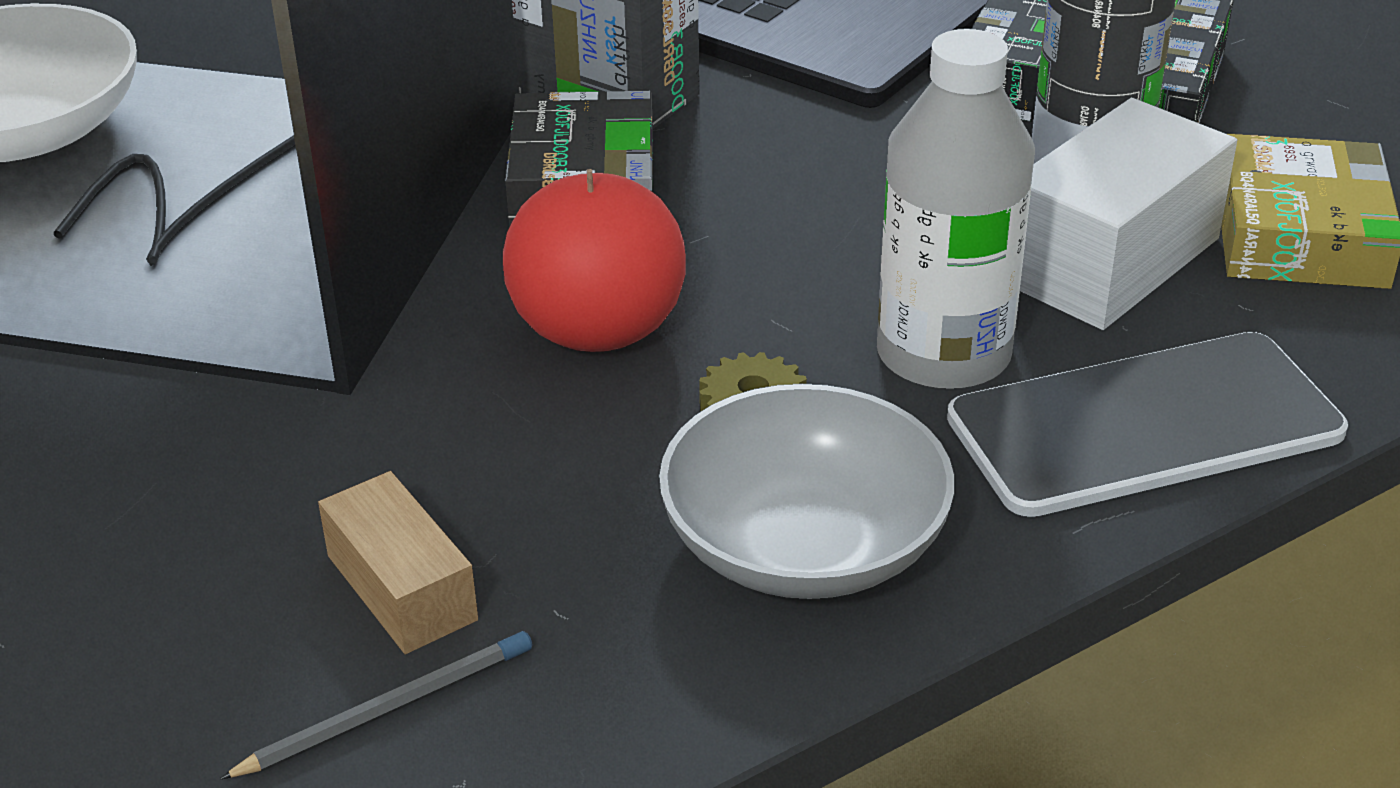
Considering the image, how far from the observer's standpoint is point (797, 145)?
38.98 inches

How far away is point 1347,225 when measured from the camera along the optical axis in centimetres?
87.4

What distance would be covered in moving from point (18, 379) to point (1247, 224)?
0.558 metres

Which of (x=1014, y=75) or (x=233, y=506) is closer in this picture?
(x=233, y=506)

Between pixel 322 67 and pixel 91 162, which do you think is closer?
pixel 322 67

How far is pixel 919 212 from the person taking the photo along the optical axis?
78.1 cm

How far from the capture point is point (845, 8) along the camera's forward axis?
3.553ft

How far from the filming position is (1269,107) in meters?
1.015

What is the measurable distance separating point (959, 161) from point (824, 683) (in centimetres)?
21.8

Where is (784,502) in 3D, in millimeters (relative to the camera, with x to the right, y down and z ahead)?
(34, 44, 767)

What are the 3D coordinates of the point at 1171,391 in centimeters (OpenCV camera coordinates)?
(20.1, -0.1, 81.4)

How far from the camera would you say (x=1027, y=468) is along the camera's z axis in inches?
30.53

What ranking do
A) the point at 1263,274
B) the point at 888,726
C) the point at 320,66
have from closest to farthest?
the point at 888,726
the point at 320,66
the point at 1263,274

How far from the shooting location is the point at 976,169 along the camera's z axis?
765 millimetres

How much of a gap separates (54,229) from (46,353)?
0.093 meters

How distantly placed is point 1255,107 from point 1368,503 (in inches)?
29.56

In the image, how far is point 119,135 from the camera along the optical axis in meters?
0.994
